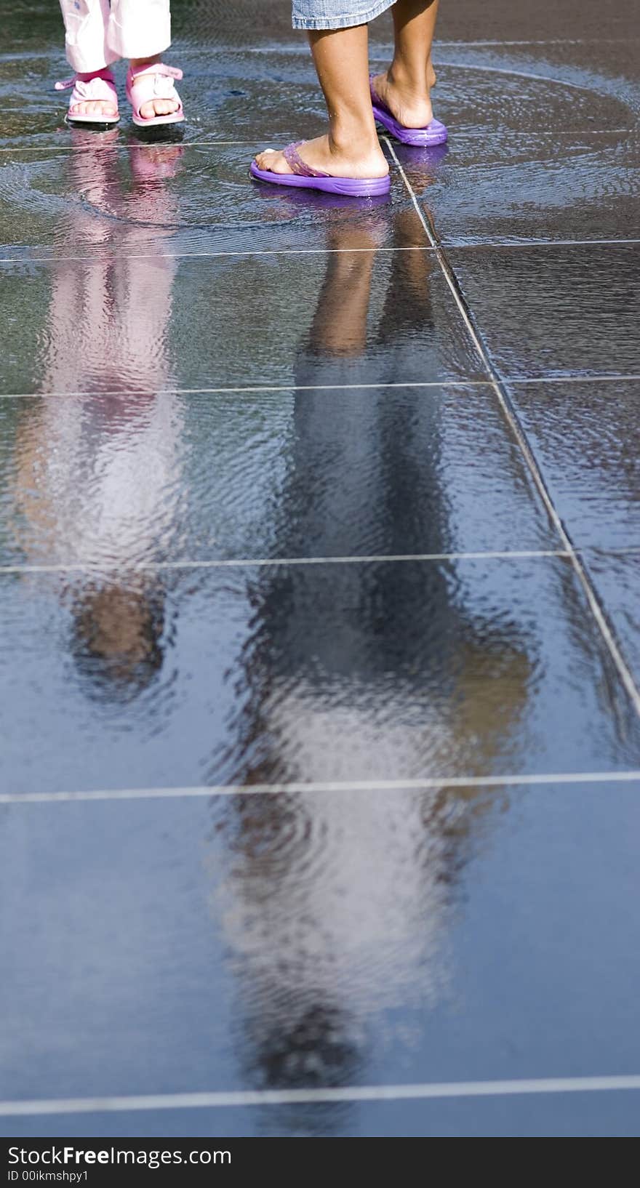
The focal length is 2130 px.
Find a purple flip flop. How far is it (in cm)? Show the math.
Position in the image: (320, 178)
Edge pixels: (251, 165), (388, 190)
Span in the image = √((388 - 251)² + (190 - 165)²) = 139 px
Real span ≈ 21.0 cm
Depth = focal length · real span / span in the image = 2130 · 21.0 / 139 = 321.8 cm
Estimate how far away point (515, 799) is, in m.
1.975
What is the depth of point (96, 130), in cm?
355.2
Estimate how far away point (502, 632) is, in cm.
213.3
